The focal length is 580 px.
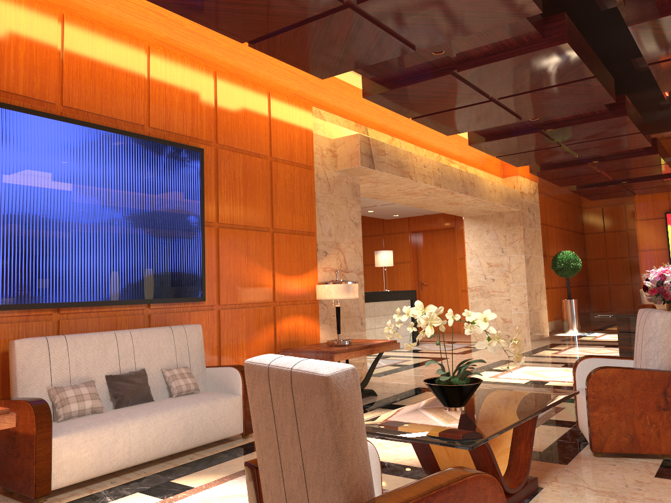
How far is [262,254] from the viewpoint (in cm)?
617

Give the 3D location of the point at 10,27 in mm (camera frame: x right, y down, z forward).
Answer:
(-2370, -1466, 4230)

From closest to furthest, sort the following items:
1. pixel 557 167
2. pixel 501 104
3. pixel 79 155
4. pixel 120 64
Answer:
pixel 79 155, pixel 120 64, pixel 501 104, pixel 557 167

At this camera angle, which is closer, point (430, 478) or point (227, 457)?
point (430, 478)

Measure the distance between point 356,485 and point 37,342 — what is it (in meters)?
3.09

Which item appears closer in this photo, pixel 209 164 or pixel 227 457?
pixel 227 457

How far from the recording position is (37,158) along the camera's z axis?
167 inches

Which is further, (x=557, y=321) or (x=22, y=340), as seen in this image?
(x=557, y=321)

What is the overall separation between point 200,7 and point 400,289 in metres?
11.9

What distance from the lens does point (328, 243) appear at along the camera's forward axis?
7220mm

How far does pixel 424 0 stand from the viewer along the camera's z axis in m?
4.27

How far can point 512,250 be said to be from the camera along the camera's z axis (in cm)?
1233

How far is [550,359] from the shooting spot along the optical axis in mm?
9017

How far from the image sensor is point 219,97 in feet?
19.3

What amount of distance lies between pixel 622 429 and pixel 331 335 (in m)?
3.78

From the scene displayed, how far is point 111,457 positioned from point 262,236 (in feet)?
9.48

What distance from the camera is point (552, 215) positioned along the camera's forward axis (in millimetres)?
15295

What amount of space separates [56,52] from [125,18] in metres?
0.81

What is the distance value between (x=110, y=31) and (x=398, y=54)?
8.16 ft

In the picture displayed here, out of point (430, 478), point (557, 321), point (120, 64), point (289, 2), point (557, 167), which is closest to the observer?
point (430, 478)

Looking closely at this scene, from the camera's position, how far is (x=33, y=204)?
419 cm

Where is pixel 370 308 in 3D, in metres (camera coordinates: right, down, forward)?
(0.65, 1.50, 10.78)

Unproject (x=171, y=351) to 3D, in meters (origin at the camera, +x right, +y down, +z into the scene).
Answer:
(-1.34, 1.01, 4.74)
